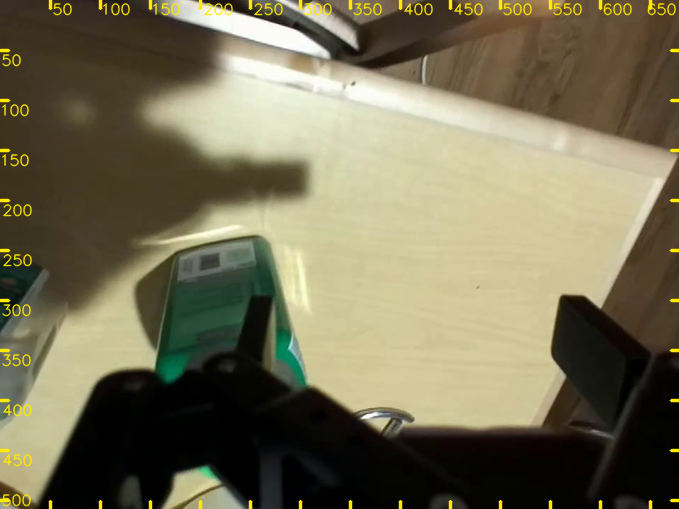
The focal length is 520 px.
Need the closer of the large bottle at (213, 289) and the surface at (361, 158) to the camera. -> the large bottle at (213, 289)
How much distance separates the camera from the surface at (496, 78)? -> approx. 121.3 cm
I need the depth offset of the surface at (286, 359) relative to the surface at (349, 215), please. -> approx. -15.3 cm
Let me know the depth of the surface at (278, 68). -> approx. 39.3 cm
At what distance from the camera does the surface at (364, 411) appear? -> approx. 55.0 cm
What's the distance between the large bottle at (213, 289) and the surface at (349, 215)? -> approx. 14.9 cm
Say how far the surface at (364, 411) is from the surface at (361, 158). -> approx. 27.2 cm
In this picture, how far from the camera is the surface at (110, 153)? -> approx. 38.9 cm
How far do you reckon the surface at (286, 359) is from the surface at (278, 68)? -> approx. 22.2 cm
